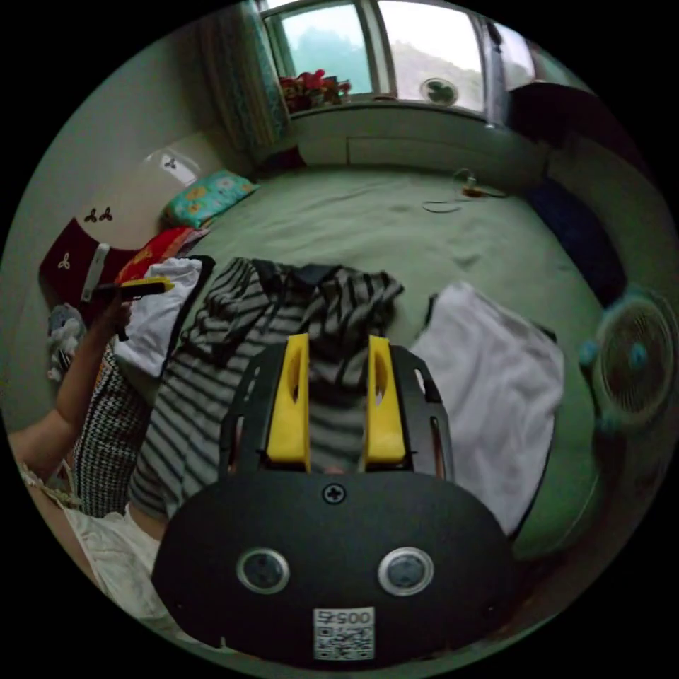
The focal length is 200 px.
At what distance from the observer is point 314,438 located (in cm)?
30.3

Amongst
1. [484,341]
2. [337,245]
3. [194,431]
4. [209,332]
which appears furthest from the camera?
[337,245]

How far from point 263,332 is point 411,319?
0.345 m

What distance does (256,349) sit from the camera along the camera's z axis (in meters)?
0.428

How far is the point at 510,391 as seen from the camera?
24.7cm

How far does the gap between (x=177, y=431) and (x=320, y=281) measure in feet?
1.716

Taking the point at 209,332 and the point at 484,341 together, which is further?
the point at 209,332

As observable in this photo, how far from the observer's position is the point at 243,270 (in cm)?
53.1

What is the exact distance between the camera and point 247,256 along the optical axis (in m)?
0.644

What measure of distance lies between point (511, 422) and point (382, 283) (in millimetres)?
360

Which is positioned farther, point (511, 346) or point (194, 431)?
point (194, 431)

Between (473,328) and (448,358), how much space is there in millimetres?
75

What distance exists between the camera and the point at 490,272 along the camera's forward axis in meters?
0.462

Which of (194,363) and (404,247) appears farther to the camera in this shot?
(404,247)

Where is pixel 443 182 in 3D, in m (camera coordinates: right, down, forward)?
(0.604, -0.964, 0.855)

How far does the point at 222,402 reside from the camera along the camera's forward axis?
37.0cm

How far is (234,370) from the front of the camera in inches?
15.93

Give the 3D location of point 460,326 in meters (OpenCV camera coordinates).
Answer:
(0.195, -0.028, 0.291)

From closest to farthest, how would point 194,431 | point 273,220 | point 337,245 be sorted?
point 194,431 < point 337,245 < point 273,220

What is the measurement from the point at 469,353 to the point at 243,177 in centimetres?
175.3

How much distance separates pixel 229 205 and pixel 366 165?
101.8 centimetres

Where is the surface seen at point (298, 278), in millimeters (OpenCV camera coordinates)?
(-105, -155, 449)

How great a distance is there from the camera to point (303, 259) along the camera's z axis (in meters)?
0.575
